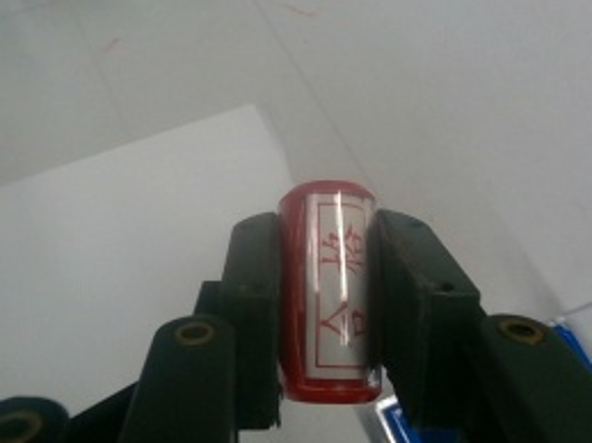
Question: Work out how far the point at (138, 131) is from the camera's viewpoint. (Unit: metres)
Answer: Approx. 0.234 m

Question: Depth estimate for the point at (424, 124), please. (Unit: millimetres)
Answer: Approx. 250 mm

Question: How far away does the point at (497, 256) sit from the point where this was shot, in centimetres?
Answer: Approx. 22.5 cm

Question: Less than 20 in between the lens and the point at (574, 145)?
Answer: Yep

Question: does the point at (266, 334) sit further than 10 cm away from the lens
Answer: Nope

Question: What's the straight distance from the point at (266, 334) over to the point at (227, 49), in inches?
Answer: Approx. 8.5 in

